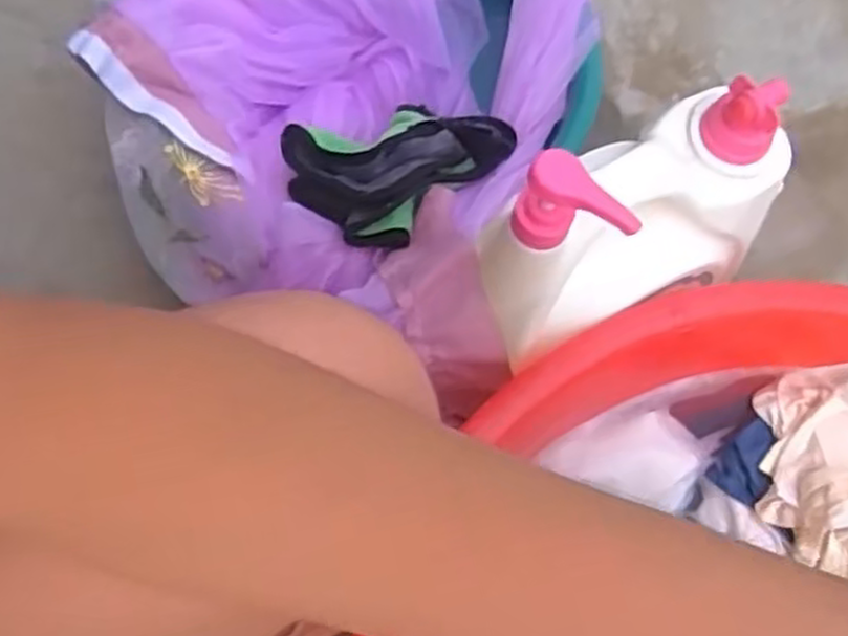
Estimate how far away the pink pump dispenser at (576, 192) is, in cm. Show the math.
Opposite edges: (509, 221), (640, 221)
Physical span ≈ 7.2 cm
Span in pixels = 640 − 509 = 131 px
Focal length ≈ 830 px
Distance = focal length × physical span / span in pixels = 830 × 7.2 / 131 = 45.6 cm
